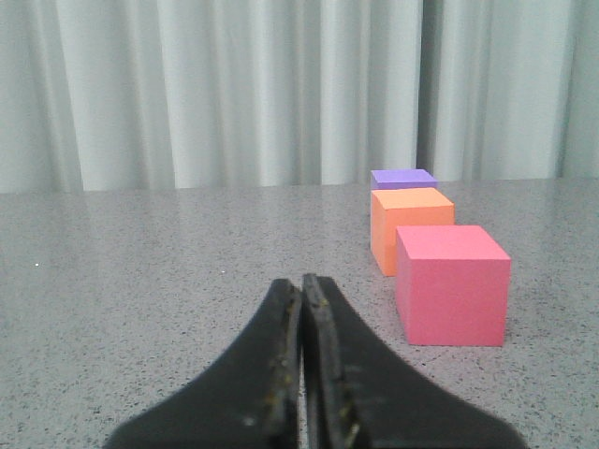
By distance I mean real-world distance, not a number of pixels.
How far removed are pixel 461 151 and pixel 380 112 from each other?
0.141 meters

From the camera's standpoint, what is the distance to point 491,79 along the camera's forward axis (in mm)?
701

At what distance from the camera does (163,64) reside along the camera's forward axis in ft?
2.224

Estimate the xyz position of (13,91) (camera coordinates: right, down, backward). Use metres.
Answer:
(-0.435, -0.171, -0.702)

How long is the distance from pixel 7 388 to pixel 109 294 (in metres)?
0.119

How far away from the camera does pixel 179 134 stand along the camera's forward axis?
0.698 metres

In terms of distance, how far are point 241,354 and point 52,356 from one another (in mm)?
276

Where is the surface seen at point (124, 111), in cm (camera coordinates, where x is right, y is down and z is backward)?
(-27.3, -14.2, -71.5)

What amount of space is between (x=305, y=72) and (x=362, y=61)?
0.086 meters

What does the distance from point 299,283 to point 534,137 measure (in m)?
0.499

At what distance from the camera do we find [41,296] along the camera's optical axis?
0.383m

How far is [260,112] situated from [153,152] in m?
0.190

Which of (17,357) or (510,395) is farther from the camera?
(17,357)

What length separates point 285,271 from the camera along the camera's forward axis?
1.355 feet

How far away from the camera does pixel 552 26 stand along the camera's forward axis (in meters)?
0.648

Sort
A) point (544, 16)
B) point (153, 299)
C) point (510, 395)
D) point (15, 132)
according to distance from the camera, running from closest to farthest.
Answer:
point (510, 395)
point (153, 299)
point (544, 16)
point (15, 132)

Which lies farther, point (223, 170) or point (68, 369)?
point (223, 170)

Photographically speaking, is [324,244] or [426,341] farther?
[324,244]

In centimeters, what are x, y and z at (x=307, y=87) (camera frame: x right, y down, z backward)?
(1.1, -17.8, -70.2)

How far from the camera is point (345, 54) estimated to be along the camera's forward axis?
26.30 inches

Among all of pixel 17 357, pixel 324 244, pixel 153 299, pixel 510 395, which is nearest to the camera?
pixel 510 395

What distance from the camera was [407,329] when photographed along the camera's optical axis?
30.1 cm

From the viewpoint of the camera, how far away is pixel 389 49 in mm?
671
